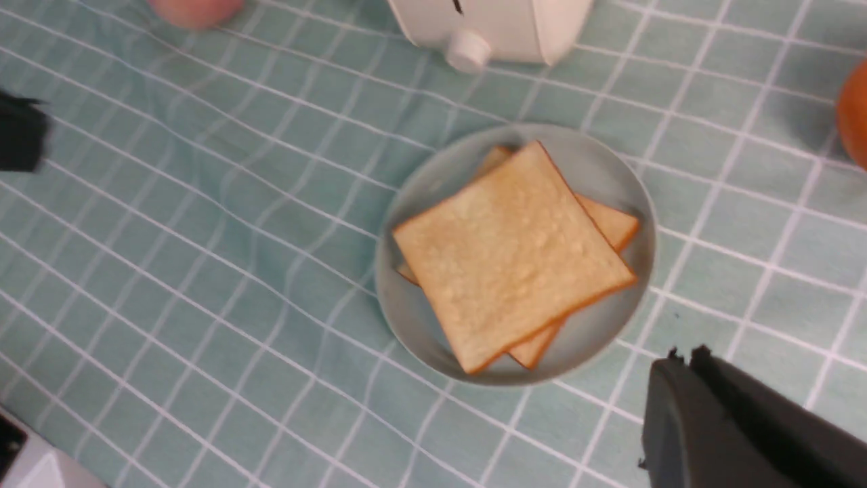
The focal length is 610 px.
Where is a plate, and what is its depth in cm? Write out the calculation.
Location: (600, 177)
Edge pixels: (376, 254), (654, 254)
Apparent span = 654 − 376 = 278 px
Actual span ≈ 18.7 cm
Depth = focal length × actual span / apparent span = 610 × 18.7 / 278 = 41.0 cm
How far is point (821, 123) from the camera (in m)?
0.40
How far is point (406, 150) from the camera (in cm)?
47.8
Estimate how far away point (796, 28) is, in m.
0.42
